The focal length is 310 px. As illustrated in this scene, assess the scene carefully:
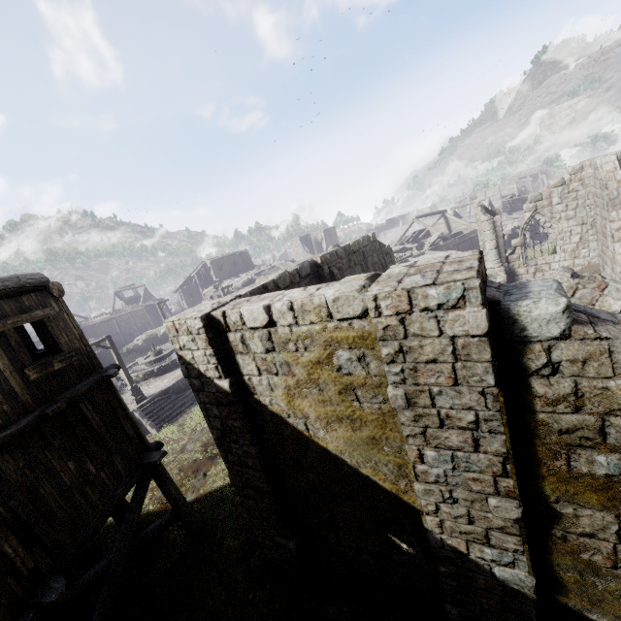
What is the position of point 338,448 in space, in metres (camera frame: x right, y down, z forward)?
(0.50, 2.52, 5.65)

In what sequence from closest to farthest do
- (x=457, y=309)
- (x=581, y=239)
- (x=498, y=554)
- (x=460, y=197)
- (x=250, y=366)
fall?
1. (x=457, y=309)
2. (x=498, y=554)
3. (x=250, y=366)
4. (x=581, y=239)
5. (x=460, y=197)

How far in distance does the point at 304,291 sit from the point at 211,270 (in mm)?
44473

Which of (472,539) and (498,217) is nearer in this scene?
(472,539)

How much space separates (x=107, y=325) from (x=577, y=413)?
187ft

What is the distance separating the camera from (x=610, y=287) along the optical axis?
657cm

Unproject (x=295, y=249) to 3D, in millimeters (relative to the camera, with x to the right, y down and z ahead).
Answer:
(-2709, -10925, 55938)

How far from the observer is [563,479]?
12.7 feet

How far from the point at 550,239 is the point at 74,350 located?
45.6 m

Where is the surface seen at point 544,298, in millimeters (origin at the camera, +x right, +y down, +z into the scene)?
(2529, -131, 3352)

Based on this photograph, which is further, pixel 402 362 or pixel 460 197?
pixel 460 197

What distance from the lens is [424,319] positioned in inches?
145

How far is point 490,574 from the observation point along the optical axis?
182 inches

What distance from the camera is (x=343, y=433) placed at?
543 centimetres

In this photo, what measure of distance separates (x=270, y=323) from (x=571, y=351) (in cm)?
408

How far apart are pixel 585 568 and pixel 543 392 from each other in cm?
272

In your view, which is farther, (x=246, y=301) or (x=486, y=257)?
(x=486, y=257)

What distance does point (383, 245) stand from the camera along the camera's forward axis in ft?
51.9

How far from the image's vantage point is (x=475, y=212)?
1959 centimetres

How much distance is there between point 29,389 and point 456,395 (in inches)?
334

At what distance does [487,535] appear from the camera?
14.4 feet

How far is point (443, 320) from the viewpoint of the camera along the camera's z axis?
3.58 meters

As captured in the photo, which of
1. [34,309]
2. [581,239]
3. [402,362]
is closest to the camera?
[402,362]
